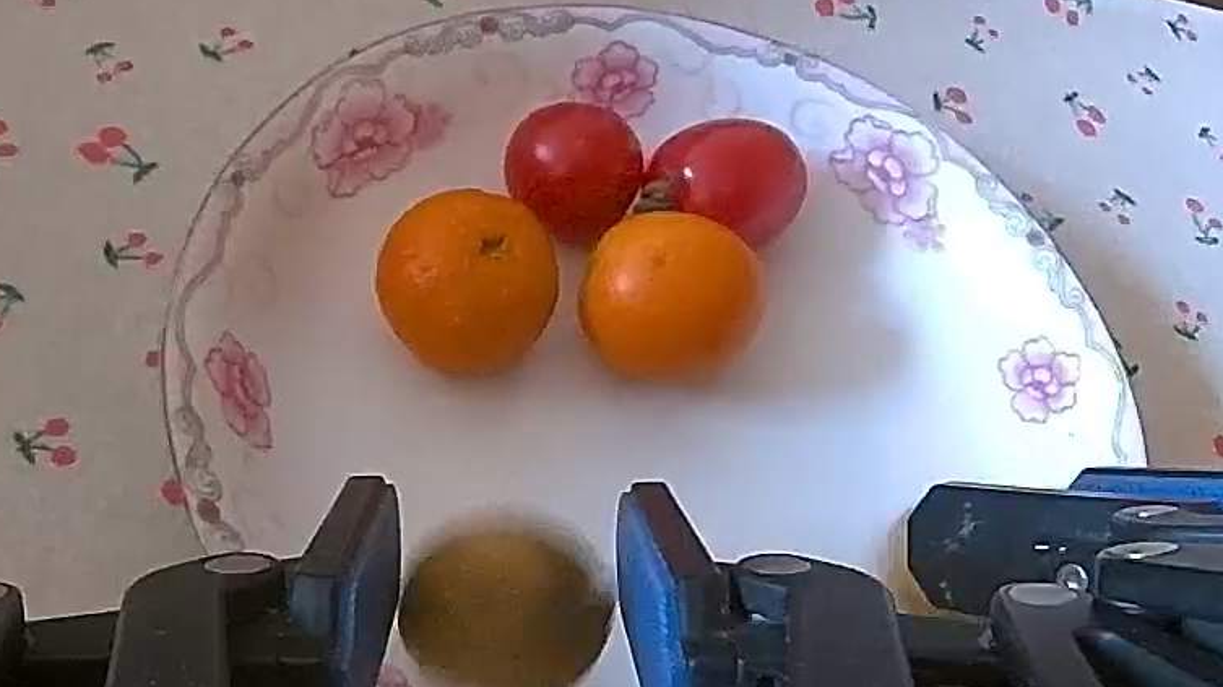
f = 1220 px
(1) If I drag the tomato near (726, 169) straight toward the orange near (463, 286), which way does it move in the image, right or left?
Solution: left
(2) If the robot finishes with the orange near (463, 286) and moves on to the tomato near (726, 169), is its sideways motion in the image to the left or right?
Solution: right
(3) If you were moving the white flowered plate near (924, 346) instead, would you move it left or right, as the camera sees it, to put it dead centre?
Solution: left
